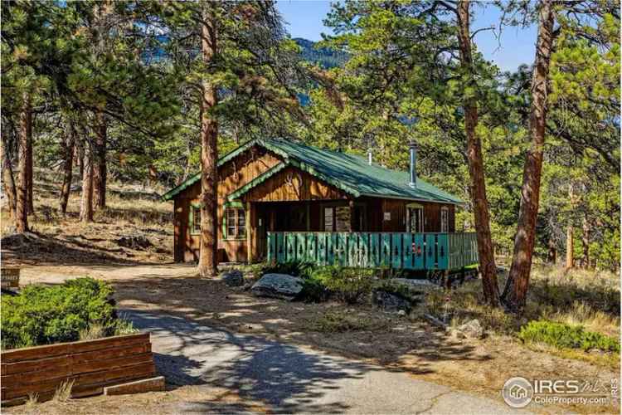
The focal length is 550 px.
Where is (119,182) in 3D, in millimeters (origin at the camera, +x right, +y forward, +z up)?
(-16522, 47000, 2177)

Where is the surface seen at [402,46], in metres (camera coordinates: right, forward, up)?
(2.32, 13.84, 4.07)

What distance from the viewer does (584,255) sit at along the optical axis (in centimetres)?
3703

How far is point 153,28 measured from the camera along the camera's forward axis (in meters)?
15.9

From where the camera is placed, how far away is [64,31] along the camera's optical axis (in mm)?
10172

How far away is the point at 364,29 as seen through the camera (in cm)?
2616

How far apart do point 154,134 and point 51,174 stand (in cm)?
3520

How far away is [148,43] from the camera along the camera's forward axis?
621 inches

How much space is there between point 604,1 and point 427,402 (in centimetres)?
1053

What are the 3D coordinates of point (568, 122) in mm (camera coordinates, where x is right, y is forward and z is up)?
(6273, 13305, 2071)

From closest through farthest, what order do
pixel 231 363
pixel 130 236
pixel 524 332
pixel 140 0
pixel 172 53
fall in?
pixel 231 363
pixel 524 332
pixel 140 0
pixel 172 53
pixel 130 236

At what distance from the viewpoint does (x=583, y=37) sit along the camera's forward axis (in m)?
13.1

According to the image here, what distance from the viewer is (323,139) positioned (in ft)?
120

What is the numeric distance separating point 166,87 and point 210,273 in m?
8.86

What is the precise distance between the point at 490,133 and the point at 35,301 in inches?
408

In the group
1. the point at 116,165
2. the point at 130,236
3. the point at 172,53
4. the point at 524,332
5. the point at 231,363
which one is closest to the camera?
the point at 231,363

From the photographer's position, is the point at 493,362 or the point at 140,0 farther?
the point at 140,0

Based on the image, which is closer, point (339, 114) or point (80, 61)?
point (80, 61)

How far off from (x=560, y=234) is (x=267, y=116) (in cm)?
2121

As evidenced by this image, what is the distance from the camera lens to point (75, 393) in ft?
20.6

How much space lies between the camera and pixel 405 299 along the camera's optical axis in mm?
14273

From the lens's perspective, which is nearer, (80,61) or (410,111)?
(80,61)

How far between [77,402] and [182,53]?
41.3 feet
